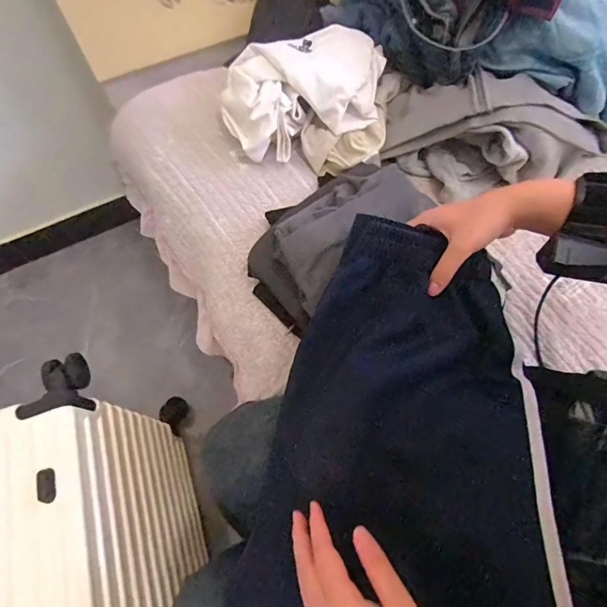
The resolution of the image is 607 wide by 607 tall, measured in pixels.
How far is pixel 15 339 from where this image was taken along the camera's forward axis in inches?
39.79

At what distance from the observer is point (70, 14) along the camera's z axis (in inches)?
26.36

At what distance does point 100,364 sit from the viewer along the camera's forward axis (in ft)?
3.255

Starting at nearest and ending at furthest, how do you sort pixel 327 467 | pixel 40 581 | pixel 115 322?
pixel 327 467 → pixel 40 581 → pixel 115 322

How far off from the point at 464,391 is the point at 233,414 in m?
0.272

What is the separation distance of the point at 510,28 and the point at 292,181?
373 mm

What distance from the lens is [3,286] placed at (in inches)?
42.91

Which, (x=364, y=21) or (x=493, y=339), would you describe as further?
(x=364, y=21)

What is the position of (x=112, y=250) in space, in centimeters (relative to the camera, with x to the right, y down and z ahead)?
(-54.0, -14.9, 112.8)

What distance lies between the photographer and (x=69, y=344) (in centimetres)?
101.1

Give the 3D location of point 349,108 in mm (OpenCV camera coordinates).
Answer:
(75, -317, 650)

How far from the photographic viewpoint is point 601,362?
550 millimetres

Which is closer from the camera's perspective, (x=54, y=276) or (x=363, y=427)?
(x=363, y=427)

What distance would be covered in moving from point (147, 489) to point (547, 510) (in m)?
0.581

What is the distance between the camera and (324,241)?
19.21 inches

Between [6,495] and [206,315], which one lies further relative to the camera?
[206,315]

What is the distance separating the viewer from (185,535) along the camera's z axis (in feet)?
2.364

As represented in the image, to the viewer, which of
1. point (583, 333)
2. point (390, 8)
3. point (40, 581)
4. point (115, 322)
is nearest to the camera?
point (40, 581)

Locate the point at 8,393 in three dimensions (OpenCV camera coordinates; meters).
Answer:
(-0.657, 0.200, 0.891)

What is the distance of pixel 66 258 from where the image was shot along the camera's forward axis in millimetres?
1129

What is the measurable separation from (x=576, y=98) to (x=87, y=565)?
922mm

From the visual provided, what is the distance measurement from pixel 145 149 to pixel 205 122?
0.117m

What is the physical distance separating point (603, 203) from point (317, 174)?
1.430ft
